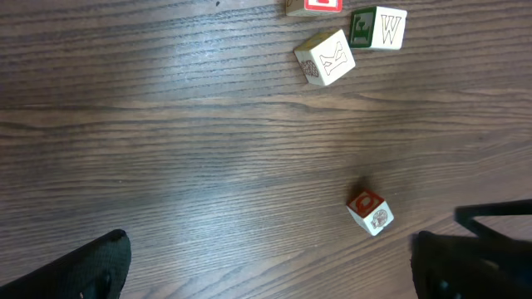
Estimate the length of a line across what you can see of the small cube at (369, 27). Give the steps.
Actual size ≈ 4.1 cm
Edges: (350, 26), (404, 29)
Size in the image = √((404 - 350)² + (29 - 26)²) = 54 px
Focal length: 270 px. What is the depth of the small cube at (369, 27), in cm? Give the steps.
Depth = focal length × actual size / size in the image = 270 × 4.1 / 54 = 20.5 cm
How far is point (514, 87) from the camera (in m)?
0.330
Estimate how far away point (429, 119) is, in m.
0.294
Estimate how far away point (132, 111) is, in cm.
18.8
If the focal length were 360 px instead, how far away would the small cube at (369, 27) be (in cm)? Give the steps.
Depth = focal length × actual size / size in the image = 360 × 4.1 / 54 = 27.3 cm
